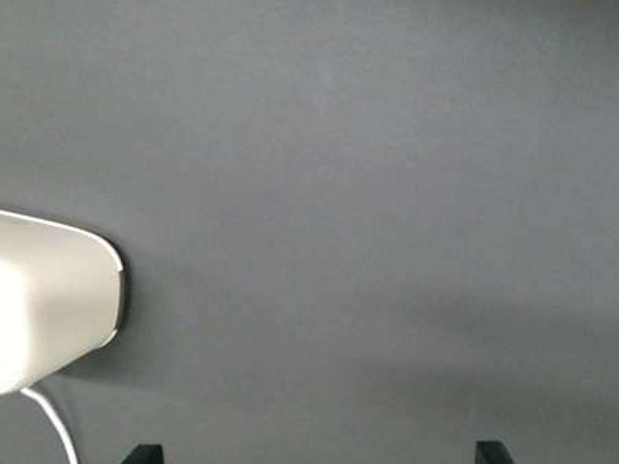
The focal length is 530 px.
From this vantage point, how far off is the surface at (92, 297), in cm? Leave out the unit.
54.5

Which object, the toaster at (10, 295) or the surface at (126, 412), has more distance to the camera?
surface at (126, 412)

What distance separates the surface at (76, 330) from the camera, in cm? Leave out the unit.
52.7

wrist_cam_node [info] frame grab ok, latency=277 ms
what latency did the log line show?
277 ms

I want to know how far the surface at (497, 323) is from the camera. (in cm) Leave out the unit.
53.1

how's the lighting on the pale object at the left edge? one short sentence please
it's lit unevenly, with a bright washed-out glare near the edge of the frame.

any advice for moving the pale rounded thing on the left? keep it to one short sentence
mind the white cord so you don't snag or pull it while moving the thing.

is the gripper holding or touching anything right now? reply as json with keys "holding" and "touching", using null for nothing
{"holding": null, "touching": null}

